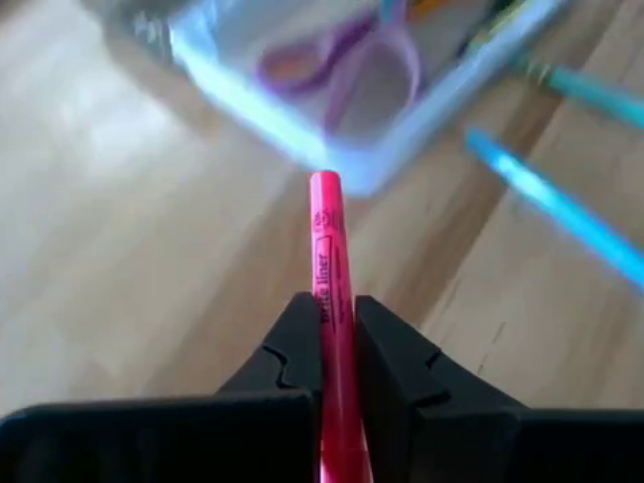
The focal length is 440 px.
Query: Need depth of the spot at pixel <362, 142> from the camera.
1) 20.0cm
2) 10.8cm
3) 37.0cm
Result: 1
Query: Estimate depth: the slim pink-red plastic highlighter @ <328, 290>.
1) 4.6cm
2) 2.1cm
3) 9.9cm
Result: 3
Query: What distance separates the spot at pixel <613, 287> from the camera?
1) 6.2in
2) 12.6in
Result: 1
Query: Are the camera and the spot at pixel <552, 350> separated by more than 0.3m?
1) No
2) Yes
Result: 1
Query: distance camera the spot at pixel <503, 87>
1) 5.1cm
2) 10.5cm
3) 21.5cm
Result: 3
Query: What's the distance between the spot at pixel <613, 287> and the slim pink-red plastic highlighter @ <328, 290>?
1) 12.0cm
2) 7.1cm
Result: 1
